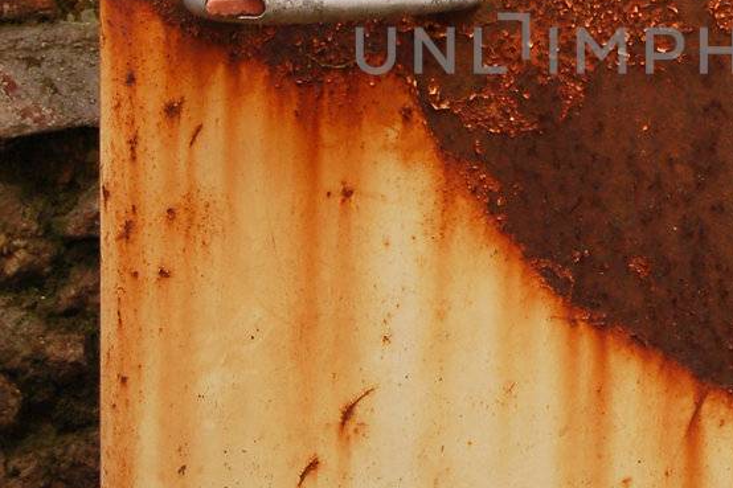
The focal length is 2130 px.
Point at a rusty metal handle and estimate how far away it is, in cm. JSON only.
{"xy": [322, 0], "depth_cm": 114.9}
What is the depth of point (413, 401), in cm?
118.8
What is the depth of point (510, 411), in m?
1.190
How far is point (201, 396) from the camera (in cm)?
118.8
